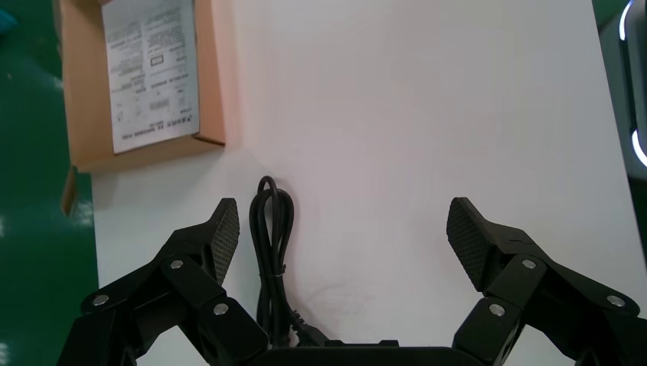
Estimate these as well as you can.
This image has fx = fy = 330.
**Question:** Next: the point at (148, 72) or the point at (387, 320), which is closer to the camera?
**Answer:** The point at (387, 320)

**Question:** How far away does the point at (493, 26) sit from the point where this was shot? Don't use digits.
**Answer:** Thirty-one centimetres

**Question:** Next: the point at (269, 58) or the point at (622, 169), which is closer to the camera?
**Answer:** The point at (622, 169)

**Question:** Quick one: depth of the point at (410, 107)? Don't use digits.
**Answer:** Thirty-four centimetres

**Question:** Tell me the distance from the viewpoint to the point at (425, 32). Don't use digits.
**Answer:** Thirty-three centimetres

